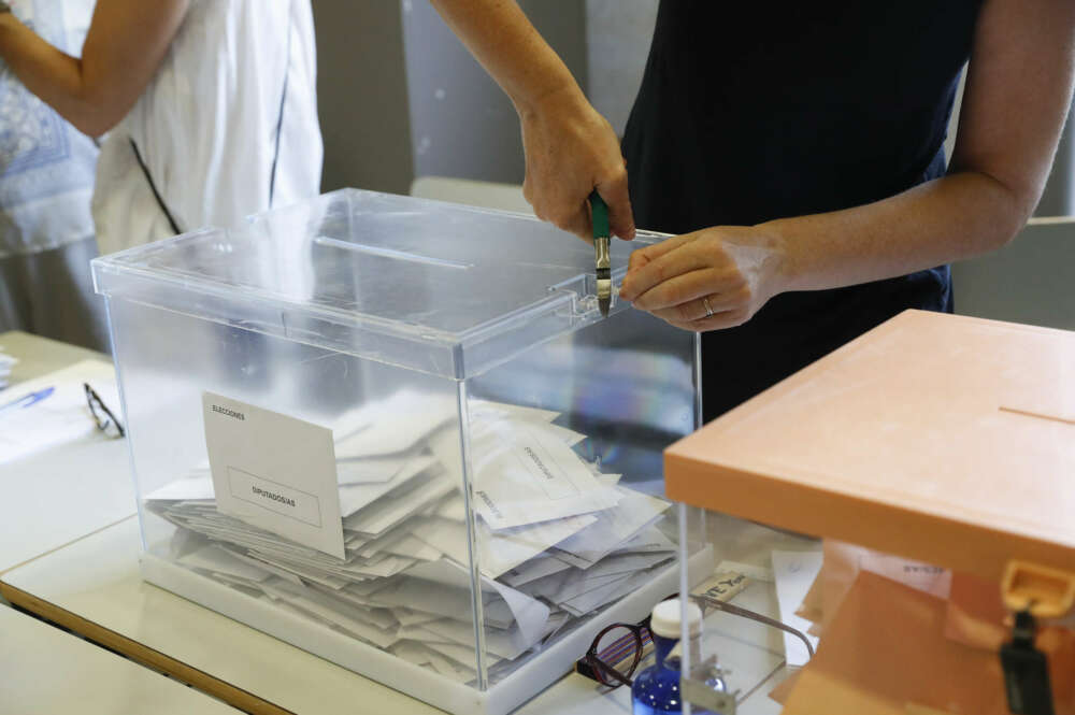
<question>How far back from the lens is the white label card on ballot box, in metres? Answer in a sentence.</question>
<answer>The distance between the lens and the white label card on ballot box is 1.61 metres.</answer>
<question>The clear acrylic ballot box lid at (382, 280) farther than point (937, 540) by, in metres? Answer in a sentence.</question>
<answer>The camera's distance to the clear acrylic ballot box lid at (382, 280) is greater than its distance to point (937, 540) by 0.52 metres.</answer>
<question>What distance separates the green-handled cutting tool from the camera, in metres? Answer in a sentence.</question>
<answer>The distance between the lens and the green-handled cutting tool is 1.62 metres.</answer>
